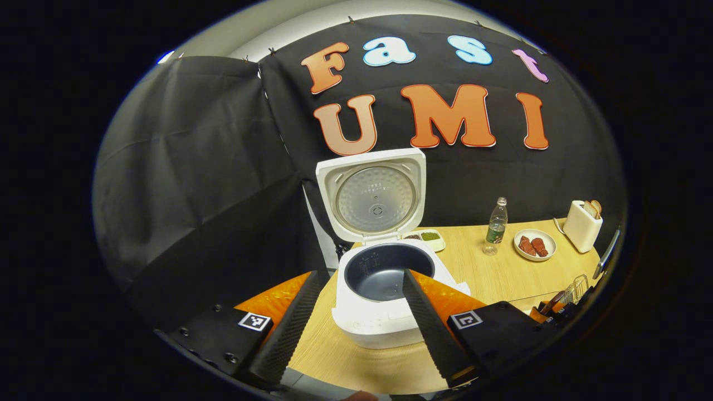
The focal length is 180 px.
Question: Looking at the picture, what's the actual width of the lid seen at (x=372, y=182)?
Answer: about 233mm

